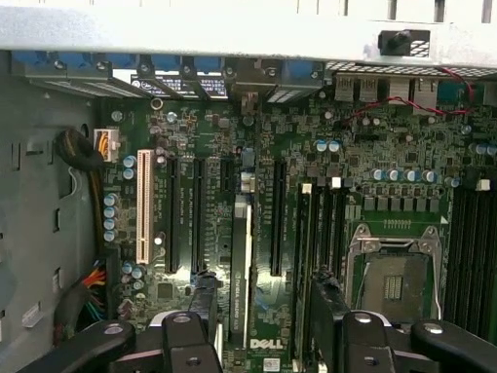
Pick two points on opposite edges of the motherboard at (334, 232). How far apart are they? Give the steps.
True size ≈ 27.4 cm
Edge pixels: (113, 249), (460, 223)
Size in pixels = √((460 - 113)² + (249 - 223)²) = 348 px
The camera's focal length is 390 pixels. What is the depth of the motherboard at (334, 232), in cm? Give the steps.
Depth = focal length · true size / size in pixels = 390 · 27.4 / 348 = 30.7 cm
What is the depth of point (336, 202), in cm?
29.9
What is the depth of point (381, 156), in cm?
29.8
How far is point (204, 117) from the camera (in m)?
0.293
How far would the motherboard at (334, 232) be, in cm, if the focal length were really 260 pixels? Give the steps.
Depth = focal length · true size / size in pixels = 260 · 27.4 / 348 = 20.5 cm
